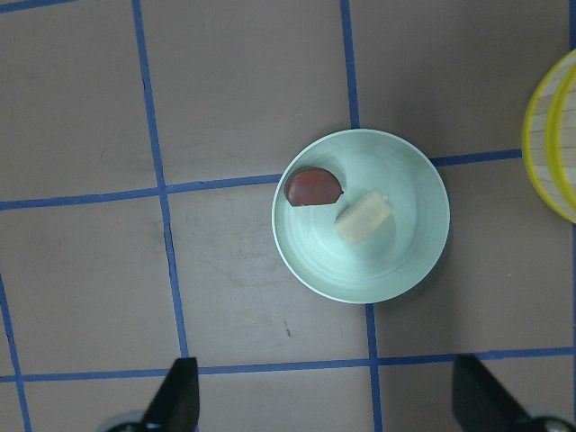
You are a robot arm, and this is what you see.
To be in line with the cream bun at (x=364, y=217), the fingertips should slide 6.9 centimetres to the right.
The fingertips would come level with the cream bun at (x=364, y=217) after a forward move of 32.2 centimetres.
